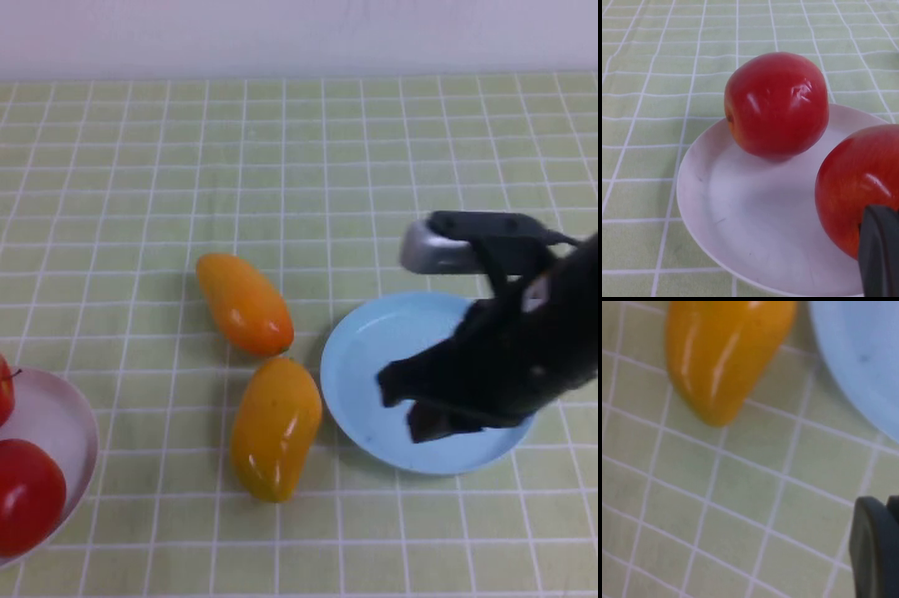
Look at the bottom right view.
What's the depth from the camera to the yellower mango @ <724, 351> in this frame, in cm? 21.6 centimetres
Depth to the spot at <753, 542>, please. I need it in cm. 26.2 centimetres
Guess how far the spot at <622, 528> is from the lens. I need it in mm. 294 millimetres
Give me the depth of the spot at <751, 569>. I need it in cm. 26.6 centimetres
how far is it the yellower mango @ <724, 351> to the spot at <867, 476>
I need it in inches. 4.6 inches
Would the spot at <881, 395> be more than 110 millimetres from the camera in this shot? yes
